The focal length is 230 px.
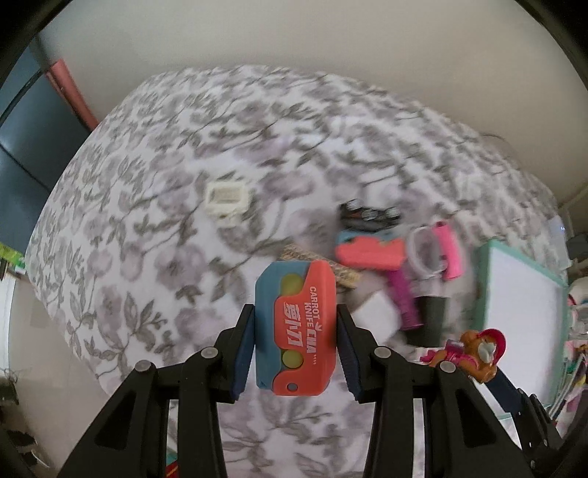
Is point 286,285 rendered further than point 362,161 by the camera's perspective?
No

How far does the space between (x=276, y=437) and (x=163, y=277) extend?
0.224 meters

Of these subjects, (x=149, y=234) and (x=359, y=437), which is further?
(x=149, y=234)

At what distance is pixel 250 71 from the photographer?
15.48 inches

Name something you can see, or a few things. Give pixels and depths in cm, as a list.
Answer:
- carrot knife (296, 327): 10.1 cm
- bed (147, 166): 30.6 cm

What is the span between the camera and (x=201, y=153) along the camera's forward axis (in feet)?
0.996

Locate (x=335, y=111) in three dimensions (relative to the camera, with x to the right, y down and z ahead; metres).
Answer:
(0.073, -0.240, 0.325)

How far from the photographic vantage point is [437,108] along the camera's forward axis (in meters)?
0.352

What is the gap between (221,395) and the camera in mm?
64

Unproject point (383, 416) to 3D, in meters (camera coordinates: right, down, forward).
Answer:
(0.026, 0.047, 0.048)

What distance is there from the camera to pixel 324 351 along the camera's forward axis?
0.100m

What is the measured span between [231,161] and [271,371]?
0.886ft

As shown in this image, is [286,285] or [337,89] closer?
[286,285]

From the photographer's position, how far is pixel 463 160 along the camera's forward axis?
0.287 metres

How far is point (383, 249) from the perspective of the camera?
21.6cm

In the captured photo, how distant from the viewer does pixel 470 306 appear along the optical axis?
0.214 m

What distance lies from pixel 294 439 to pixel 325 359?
16.6cm

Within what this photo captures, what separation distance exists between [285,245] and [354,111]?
0.889 ft
